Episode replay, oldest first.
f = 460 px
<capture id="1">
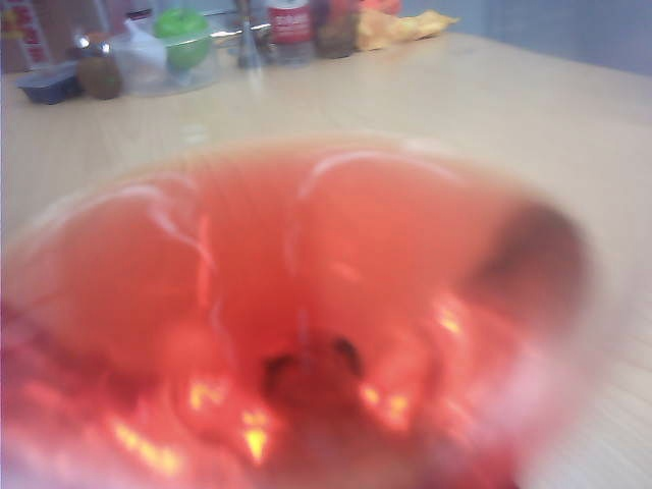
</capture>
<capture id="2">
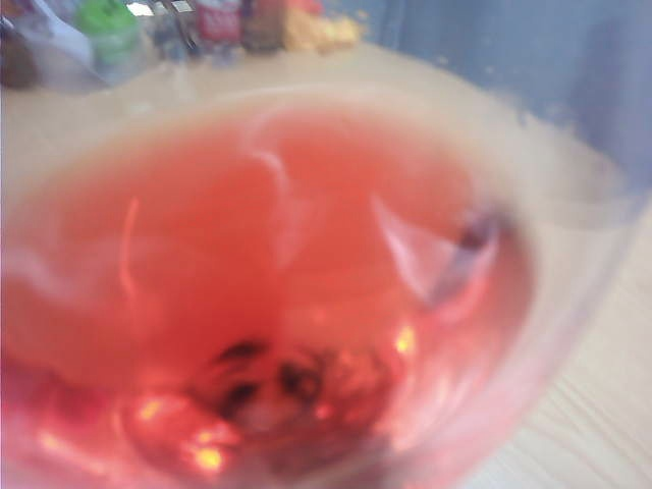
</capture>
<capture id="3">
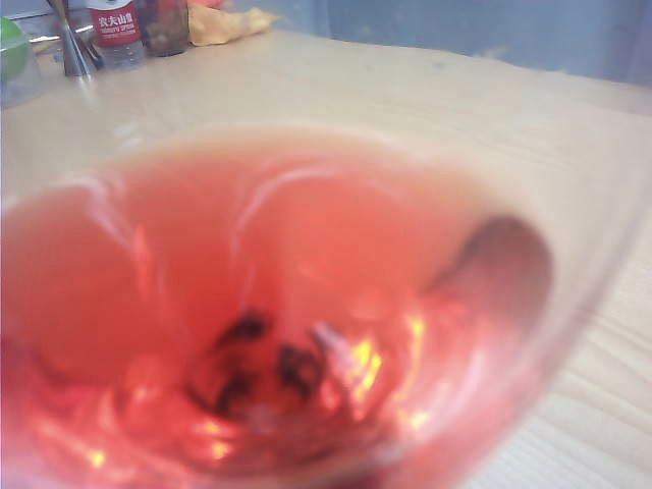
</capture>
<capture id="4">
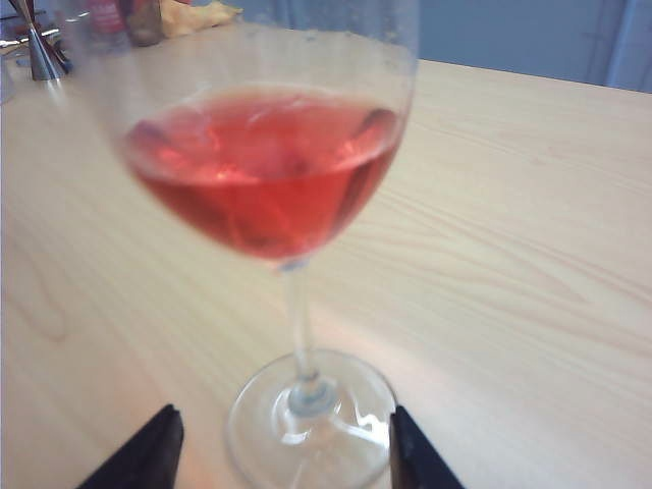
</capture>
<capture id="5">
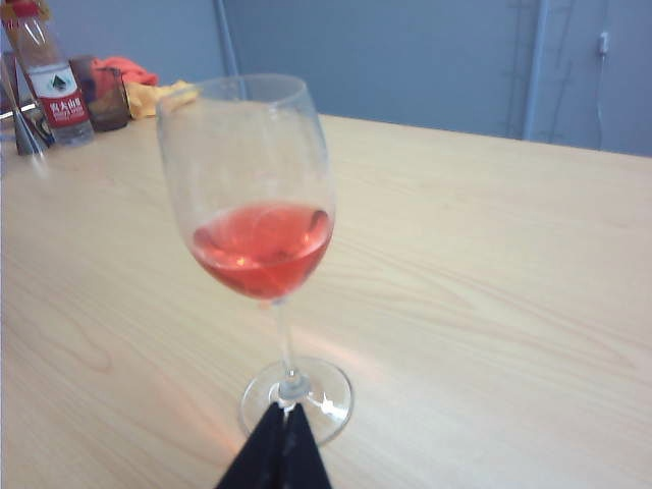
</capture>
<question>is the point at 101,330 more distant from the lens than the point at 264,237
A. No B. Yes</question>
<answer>B. Yes</answer>
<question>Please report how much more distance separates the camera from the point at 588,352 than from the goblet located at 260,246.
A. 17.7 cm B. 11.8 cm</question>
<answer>B. 11.8 cm</answer>
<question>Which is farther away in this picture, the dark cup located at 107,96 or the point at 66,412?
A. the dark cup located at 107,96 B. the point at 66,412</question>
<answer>A. the dark cup located at 107,96</answer>
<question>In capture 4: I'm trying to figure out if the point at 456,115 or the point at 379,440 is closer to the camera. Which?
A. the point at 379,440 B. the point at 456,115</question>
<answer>A. the point at 379,440</answer>
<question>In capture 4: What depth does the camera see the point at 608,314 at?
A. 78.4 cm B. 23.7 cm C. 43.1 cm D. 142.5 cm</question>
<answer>B. 23.7 cm</answer>
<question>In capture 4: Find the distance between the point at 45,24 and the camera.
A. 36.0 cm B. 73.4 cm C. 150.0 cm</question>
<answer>B. 73.4 cm</answer>
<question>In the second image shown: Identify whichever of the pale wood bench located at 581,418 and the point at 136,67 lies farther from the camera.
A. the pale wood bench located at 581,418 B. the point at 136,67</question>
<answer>B. the point at 136,67</answer>
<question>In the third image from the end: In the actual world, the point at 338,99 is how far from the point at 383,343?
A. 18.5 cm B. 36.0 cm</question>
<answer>B. 36.0 cm</answer>
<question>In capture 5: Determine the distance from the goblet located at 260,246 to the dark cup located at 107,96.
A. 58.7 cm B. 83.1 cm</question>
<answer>B. 83.1 cm</answer>
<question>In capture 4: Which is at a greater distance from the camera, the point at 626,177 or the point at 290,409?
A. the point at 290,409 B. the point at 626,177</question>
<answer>B. the point at 626,177</answer>
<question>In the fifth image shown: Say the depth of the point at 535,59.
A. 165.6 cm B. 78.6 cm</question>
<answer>A. 165.6 cm</answer>
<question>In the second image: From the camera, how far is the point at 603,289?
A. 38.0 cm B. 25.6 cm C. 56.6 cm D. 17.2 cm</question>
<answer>A. 38.0 cm</answer>
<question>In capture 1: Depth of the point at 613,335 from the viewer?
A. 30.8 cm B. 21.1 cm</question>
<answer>B. 21.1 cm</answer>
